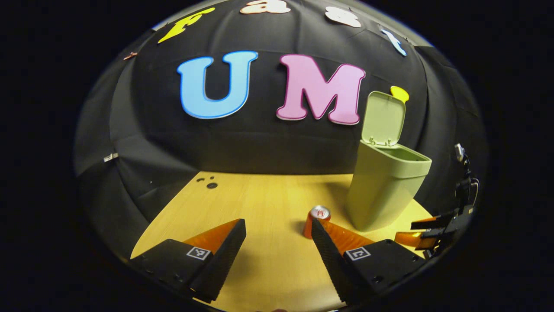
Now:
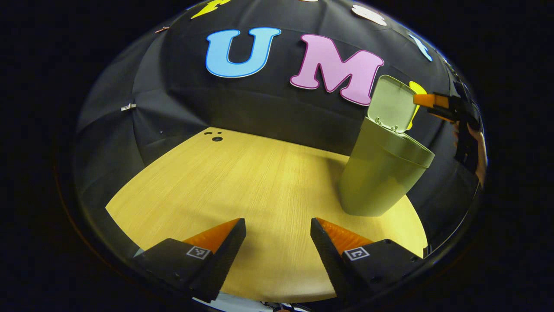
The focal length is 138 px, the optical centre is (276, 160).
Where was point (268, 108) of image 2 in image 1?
[259, 146]
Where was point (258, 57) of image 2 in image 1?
[238, 90]
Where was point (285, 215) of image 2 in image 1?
[309, 254]
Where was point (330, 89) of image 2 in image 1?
[318, 115]
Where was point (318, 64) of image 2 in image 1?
[303, 89]
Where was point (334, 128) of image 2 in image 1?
[329, 153]
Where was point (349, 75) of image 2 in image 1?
[335, 96]
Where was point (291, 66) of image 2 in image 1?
[274, 96]
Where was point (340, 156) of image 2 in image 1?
[339, 176]
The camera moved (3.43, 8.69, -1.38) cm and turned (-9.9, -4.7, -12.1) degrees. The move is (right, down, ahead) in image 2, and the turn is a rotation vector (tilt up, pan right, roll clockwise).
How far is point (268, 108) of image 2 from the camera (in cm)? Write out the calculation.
In image 1: (259, 146)
Lens distortion: too large to triangulate
Estimated depth ≈ 59.2 cm
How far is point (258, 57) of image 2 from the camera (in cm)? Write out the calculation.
In image 1: (238, 90)
Lens distortion: too large to triangulate
Estimated depth ≈ 41.5 cm
